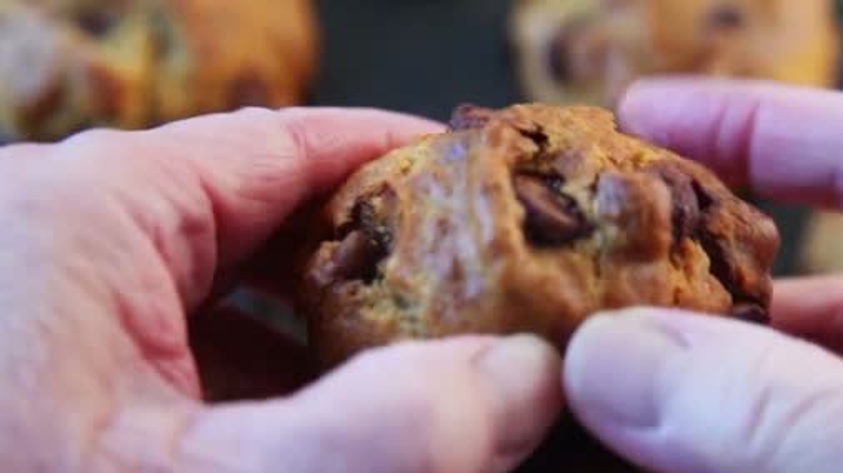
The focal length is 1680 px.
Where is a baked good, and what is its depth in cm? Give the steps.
Pixel: (532, 272)
Opposite edges: (305, 258), (768, 285)
Apparent size = sqrt((768 - 305)**2 + (285 - 258)**2) = 464 px
Real size ~ 7.2 cm
Distance from the camera = focal length * real size / apparent size = 1680 * 7.2 / 464 = 26.1 cm
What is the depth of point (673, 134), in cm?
34.6
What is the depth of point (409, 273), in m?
0.255
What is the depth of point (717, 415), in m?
0.240
